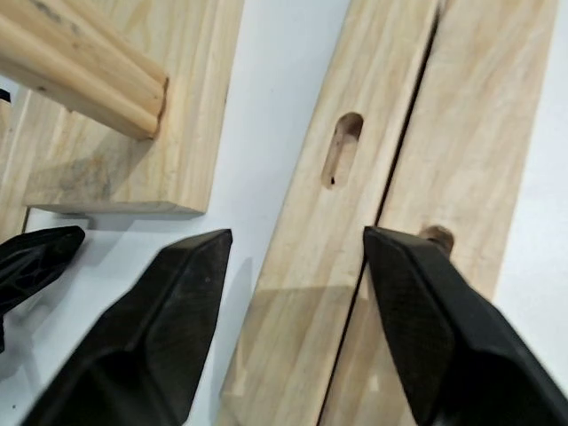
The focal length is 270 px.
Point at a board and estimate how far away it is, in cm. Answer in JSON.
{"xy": [277, 381], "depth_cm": 10.3}
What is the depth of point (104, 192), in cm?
14.9
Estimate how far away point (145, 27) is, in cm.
16.7
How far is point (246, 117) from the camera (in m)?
0.148
